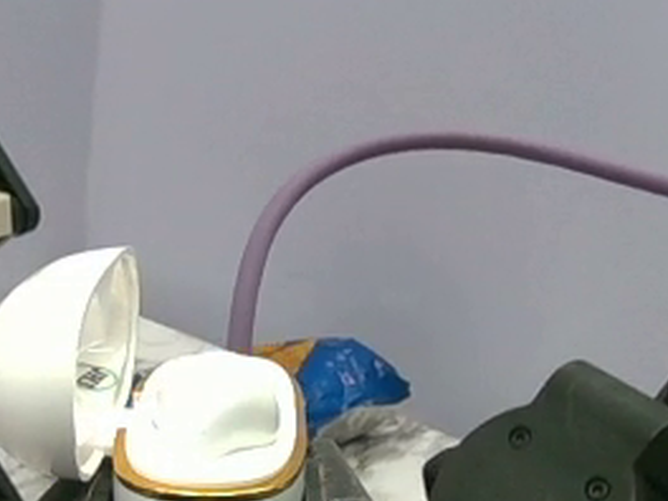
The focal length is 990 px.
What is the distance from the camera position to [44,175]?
0.997m

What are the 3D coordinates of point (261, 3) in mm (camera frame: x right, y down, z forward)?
(-67, -222, 918)

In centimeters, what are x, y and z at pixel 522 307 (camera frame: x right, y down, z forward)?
(15.8, 5.0, 85.4)

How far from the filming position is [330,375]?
2.509 feet

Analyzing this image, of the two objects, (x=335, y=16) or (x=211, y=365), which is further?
(x=335, y=16)

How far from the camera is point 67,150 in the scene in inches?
40.09

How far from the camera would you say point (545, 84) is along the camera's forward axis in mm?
810

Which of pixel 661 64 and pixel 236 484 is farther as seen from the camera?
pixel 661 64

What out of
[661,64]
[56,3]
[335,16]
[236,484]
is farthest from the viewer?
[56,3]

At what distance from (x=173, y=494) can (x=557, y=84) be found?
745 millimetres

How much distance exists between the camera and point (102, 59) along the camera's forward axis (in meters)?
1.018

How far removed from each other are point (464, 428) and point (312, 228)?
0.232 metres

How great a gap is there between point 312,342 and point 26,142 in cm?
36.9

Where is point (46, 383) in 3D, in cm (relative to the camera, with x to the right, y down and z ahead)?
(-3.1, 1.4, 10.3)

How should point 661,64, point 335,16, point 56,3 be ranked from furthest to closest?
point 56,3
point 335,16
point 661,64

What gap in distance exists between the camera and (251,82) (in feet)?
3.079

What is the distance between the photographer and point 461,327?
0.885m

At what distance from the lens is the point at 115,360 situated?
12.7 centimetres

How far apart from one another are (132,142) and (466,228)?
0.369 metres

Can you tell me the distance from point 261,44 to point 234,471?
850 millimetres

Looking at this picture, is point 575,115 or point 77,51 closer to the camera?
point 575,115

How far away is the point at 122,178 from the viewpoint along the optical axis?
3.402ft

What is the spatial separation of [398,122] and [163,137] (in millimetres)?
259
